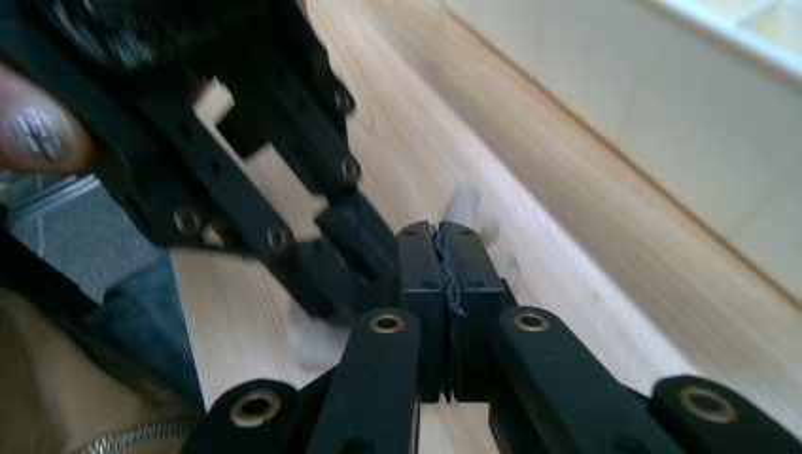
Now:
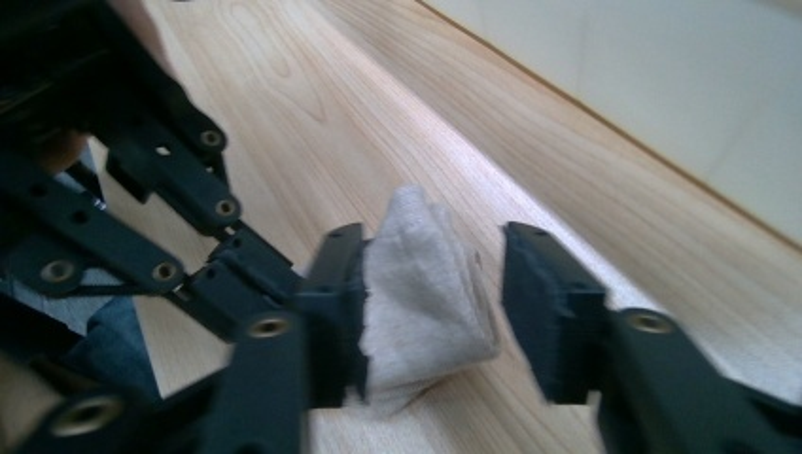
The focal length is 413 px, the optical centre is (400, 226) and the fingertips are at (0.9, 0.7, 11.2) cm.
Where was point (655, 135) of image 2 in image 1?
[685, 190]
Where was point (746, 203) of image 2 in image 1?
[762, 263]
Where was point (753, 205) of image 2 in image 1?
[768, 266]
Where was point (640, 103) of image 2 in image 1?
[676, 160]
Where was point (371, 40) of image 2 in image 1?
[424, 62]
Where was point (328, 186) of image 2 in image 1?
[374, 195]
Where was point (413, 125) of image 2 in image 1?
[457, 147]
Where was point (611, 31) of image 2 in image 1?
[661, 96]
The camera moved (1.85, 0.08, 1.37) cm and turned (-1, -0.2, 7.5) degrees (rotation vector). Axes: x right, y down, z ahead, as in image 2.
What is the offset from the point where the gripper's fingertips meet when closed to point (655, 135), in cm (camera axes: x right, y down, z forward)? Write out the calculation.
Same point in image 1: (685, 190)
Lens distortion: small
Without the rotation = (685, 190) rotated by (1, 0.2, -7.5) degrees = (680, 145)
Parallax in x = 680 − 655 = 25 px
Pixels from centre = 680 − 400 = 280 px
Depth = (focal length × move right − pixels from centre × move ahead) / parallax = (413 × 1.85 − 280 × 1.37) / 25 = (764.05 − 383.6) / 25 = 380.45 / 25 = 15.2 cm
Right of the camera = (x − centre x) × depth / focal length = (655 − 400) × 15.2 / 413 = 9.4 cm
Down from the camera = (y − centre y) × depth / focal length = (135 − 226) × 15.2 / 413 = -3.3 cm
From the fingertips = (right, down, depth) − fingertips = (9.4, -3.3, 15.2) − (0.9, 0.7, 11.2) = (8.5, -4.0, 4.0) cm
Between the fingers? no
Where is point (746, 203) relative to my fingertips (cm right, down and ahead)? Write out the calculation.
Same point in image 1: (762, 263)
Lens distortion: small
Without the rotation = (762, 263) rotated by (1, 0.2, -7.5) degrees = (766, 208)
Parallax in x = 766 − 746 = 20 px
Pixels from centre = 766 − 400 = 366 px
Depth = (focal length × move right − pixels from centre × move ahead) / parallax = (413 × 1.85 − 366 × 1.37) / 20 = (764.05 − 501.42) / 20 = 262.63 / 20 = 13.1 cm
Right of the camera ≈ 11.1 cm
Down from the camera ≈ -0.8 cm
From the fingertips = (right, down, depth) − fingertips = (11.1, -0.8, 13.1) − (0.9, 0.7, 11.2) = (10.2, -1.5, 1.9) cm
Between the fingers? no
